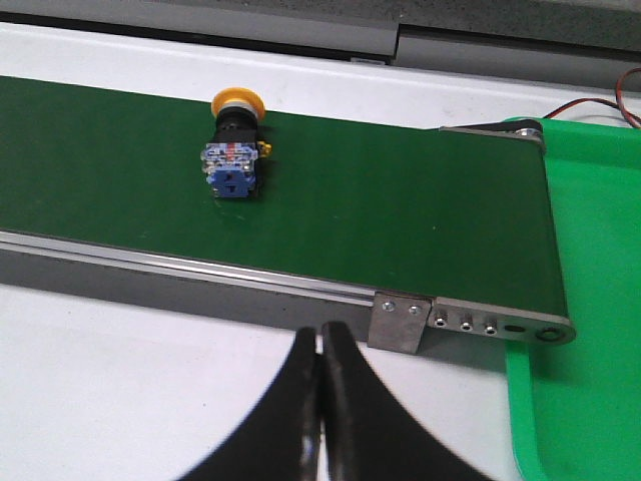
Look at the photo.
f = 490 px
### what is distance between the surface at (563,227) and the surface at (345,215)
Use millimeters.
199 millimeters.

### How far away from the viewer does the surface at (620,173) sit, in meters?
0.442 meters.

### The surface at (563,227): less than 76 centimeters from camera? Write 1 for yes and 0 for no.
1

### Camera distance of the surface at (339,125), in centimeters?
38.0 centimeters.

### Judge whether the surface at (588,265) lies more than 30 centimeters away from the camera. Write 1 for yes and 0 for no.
1

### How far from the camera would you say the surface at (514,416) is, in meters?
0.288 meters.

